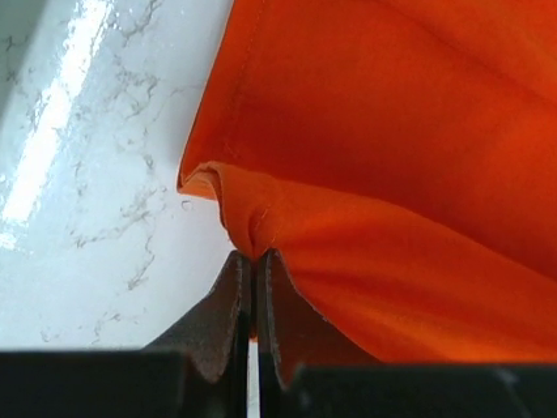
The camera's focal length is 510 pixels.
Question: closest to cam between point (190, 68) and point (543, 94)?
Answer: point (190, 68)

Question: How far is point (232, 308) from me, looking through this camera (inches)?
Answer: 3.9 inches

Question: Calculate the distance from point (255, 311) to point (190, 68). Give it in inches.
Answer: 5.3 inches

Question: What's the z-distance of point (255, 311) from the camera (inches)?
Answer: 4.1 inches

Question: i need the depth for point (130, 338)
Give it in inches.
Answer: 9.8 inches

Question: Range to point (89, 241) (inches)?
Answer: 9.0 inches

Question: Looking at this photo, what's the depth of point (173, 80) (inches)?
Answer: 8.3 inches

